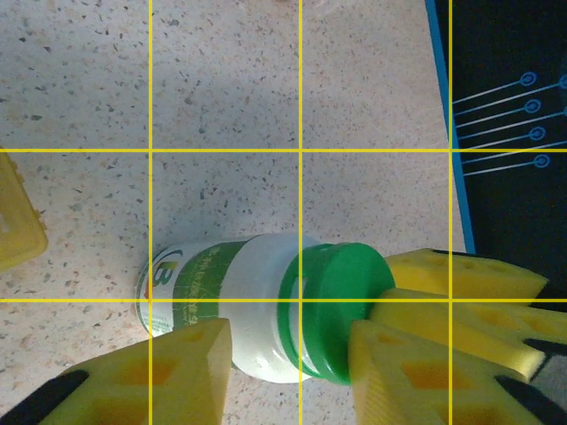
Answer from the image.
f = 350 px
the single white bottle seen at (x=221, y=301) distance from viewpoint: 0.111 m.
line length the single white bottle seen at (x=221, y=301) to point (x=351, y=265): 0.043 m.
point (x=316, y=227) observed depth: 0.254 m.
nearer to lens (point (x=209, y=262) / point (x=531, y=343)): Point (x=531, y=343).
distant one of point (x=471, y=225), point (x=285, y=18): Point (x=471, y=225).
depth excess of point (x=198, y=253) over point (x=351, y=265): 0.039 m.
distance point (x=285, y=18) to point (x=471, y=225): 0.415 m.
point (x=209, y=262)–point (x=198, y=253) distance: 0.015 m.
